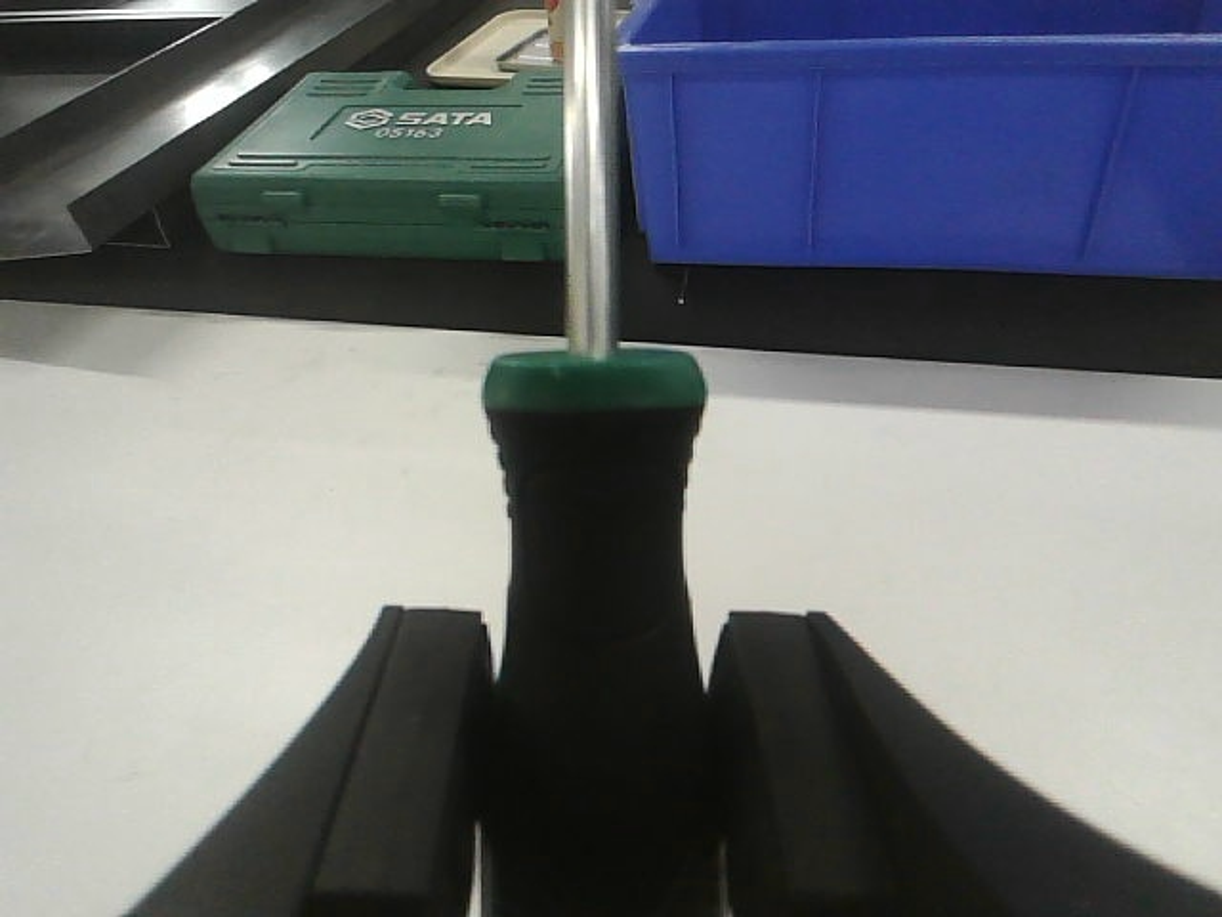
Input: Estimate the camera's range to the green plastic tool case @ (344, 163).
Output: 79.3cm.
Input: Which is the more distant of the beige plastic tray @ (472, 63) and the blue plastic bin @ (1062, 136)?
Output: The beige plastic tray.
